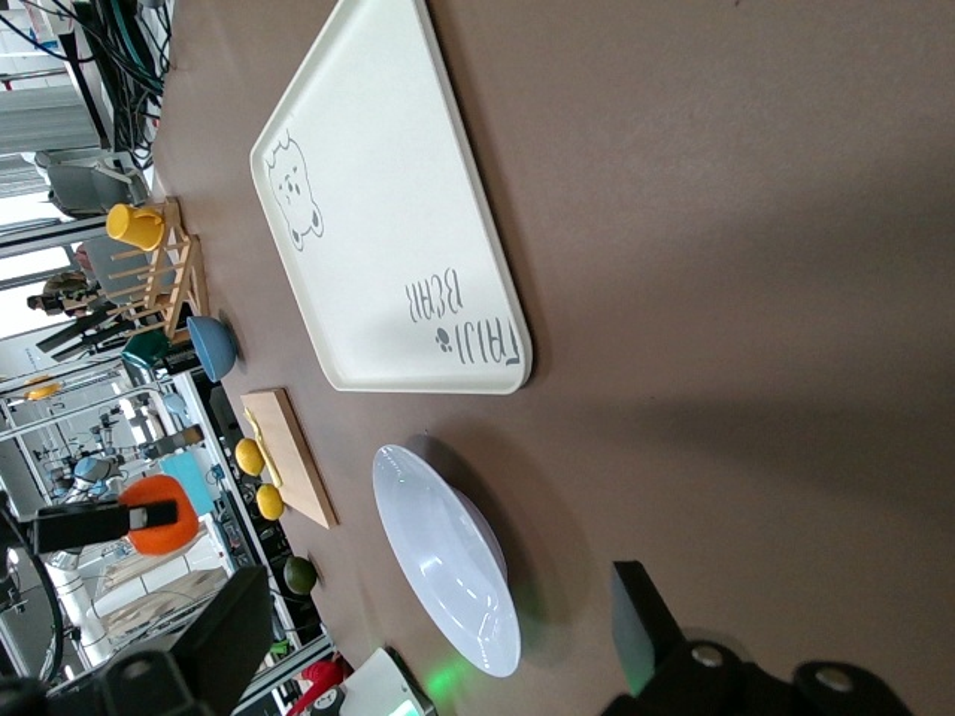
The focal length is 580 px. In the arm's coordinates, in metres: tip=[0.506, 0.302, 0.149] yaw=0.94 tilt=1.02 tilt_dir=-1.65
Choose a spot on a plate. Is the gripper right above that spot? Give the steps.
Plate: pixel (443, 555)
Going straight down, the gripper lands at: (743, 385)
Error right in the image ≈ -0.224 m
Error up in the image ≈ -0.324 m
Image right, in the arm's axes = (cos(yaw), sin(yaw)) = (cos(0.94), sin(0.94)) = (0.590, 0.808)
Image up, in the arm's axes = (-sin(yaw), cos(yaw)) = (-0.808, 0.590)
Move = error right · image right + error up · image up = -0.224 · (0.590, 0.808) + (-0.324) · (-0.808, 0.590) = (0.130, -0.372) m
New position = tip + move = (0.506, 0.302) + (0.130, -0.372) = (0.636, -0.070) m
Distance to move = √(0.130² + (-0.372)²) = 0.394 m
Lined up (within 0.02 m)? 0.394 ≥ 0.02, so no
